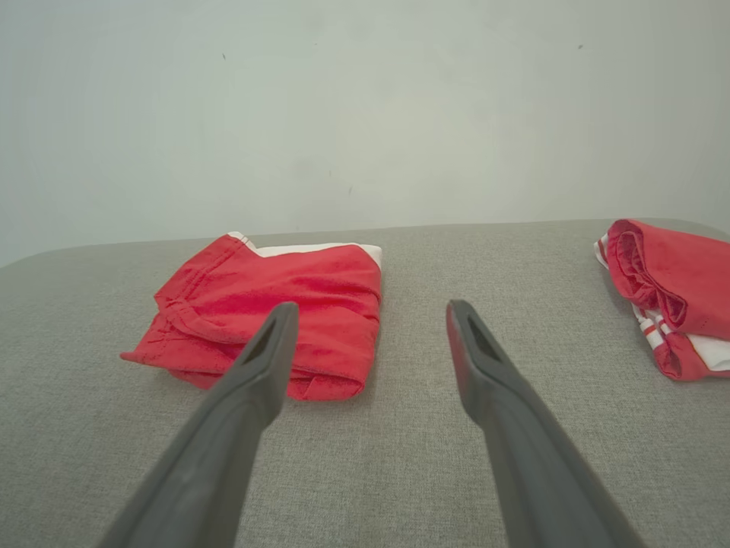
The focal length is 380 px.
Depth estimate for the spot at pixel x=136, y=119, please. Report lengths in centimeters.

70.3

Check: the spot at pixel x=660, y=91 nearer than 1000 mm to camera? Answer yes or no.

yes

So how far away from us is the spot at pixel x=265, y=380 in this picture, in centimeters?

8.1

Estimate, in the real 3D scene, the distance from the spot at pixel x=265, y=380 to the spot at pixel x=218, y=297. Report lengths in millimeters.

200

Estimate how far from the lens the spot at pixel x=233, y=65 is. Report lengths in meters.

0.621

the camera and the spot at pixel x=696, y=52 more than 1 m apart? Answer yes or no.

no

